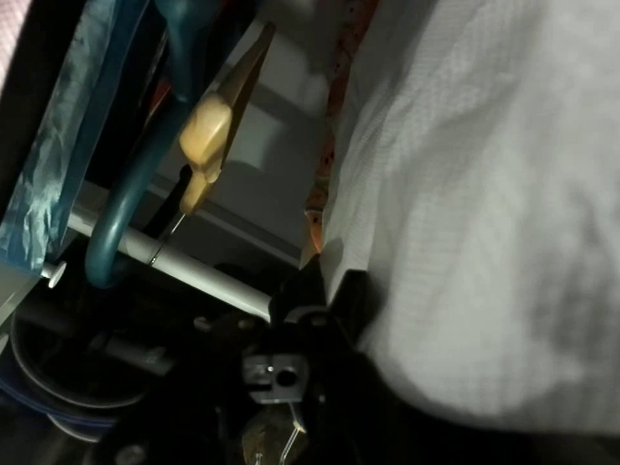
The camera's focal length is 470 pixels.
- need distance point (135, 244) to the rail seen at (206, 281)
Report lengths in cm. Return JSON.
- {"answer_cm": 7.3}
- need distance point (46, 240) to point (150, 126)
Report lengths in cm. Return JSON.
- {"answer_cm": 9.1}
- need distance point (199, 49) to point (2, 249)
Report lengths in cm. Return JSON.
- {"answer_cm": 16.1}
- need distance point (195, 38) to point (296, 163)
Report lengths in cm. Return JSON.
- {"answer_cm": 43.6}
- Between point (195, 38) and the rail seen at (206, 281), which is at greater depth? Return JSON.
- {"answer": "rail seen at (206, 281)"}
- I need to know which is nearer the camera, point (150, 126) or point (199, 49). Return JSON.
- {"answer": "point (199, 49)"}
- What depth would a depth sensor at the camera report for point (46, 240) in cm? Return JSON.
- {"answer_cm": 26.9}
